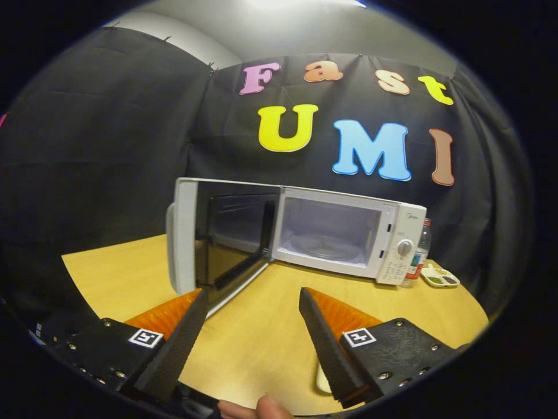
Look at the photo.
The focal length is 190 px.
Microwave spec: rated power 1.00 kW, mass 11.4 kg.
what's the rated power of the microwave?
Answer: 1.00 kW
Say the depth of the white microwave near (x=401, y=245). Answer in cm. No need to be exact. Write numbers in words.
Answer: Thirty-eight centimetres.
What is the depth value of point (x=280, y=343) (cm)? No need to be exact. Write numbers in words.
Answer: Twenty-two centimetres.
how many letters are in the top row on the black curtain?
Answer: There are four letters in the top row.
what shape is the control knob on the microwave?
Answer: Round
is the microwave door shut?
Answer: No, the microwave door is open.
